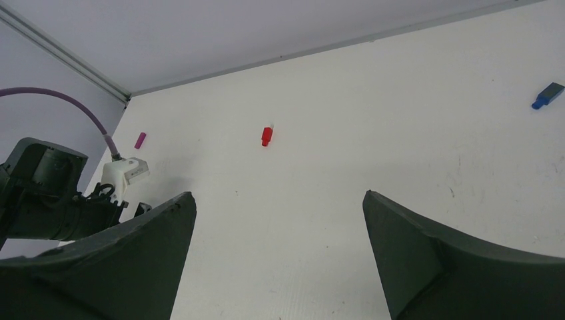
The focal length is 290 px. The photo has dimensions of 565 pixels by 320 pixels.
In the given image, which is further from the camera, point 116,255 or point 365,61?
point 365,61

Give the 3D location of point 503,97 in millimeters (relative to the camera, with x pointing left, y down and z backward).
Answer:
(-282, -84, -364)

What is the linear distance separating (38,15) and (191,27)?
14.58 inches

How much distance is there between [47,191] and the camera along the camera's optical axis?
33.8 centimetres

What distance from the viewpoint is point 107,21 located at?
0.627 metres

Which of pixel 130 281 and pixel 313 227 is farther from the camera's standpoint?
pixel 313 227

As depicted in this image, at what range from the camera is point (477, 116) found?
0.367m

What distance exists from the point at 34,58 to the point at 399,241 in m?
0.930

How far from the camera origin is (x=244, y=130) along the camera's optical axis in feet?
1.801

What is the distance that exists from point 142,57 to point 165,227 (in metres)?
0.735

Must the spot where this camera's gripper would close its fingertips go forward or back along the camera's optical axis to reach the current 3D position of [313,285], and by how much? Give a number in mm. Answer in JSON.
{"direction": "forward", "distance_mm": 215}

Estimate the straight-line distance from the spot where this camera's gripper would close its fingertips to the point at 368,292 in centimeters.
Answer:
24.7

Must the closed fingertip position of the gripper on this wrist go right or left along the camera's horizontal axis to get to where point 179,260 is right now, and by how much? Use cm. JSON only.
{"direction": "left", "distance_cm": 4.4}

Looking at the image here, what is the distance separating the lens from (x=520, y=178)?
31.6 cm

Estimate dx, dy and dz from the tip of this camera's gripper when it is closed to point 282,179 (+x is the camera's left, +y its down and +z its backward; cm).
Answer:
(-0.1, 0.9, -30.9)

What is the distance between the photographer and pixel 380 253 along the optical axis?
4.96 inches

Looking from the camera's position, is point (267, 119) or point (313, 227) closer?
point (313, 227)

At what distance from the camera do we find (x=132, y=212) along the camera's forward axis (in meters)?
0.593

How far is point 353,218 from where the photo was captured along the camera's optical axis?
0.379 m

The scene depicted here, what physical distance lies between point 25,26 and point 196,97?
1.440ft

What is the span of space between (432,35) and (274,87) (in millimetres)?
285

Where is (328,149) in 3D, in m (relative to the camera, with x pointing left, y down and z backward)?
(-0.070, -0.021, -0.446)

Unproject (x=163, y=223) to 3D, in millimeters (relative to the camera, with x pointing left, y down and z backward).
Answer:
(45, 23, -109)

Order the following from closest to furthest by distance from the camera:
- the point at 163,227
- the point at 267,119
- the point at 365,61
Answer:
the point at 163,227 → the point at 365,61 → the point at 267,119

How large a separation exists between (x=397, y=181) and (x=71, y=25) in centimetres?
77.5

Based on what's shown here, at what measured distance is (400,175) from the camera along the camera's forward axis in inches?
14.85

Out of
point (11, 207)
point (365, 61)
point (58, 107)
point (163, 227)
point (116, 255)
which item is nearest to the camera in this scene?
point (116, 255)
